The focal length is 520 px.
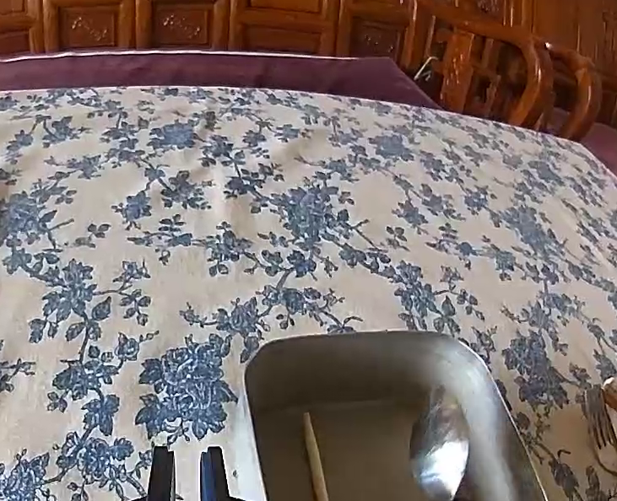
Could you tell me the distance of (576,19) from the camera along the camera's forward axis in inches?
52.84

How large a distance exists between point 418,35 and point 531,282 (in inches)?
39.37

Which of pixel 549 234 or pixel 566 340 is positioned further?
pixel 549 234

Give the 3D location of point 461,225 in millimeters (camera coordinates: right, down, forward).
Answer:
(140, -26, 459)

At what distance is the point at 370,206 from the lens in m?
0.452

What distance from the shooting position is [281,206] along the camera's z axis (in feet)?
1.381

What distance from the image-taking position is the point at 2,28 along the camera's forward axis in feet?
3.364

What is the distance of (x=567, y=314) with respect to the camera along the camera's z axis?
0.392 m

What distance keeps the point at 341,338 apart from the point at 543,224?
360 mm

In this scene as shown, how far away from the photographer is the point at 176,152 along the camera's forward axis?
0.470 m

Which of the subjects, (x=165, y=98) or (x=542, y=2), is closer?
(x=165, y=98)

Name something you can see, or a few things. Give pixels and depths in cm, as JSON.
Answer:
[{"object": "pale wooden stick", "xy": [321, 487], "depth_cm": 22.6}, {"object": "metal tray", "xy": [478, 373], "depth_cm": 24.4}]

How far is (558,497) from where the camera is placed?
0.251 metres

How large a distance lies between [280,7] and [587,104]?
0.734 meters

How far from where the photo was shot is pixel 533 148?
2.284ft

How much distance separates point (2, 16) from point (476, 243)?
1178mm

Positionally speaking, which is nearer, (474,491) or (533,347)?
(474,491)

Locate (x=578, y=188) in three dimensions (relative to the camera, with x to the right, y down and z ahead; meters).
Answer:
(0.362, -0.093, 0.622)
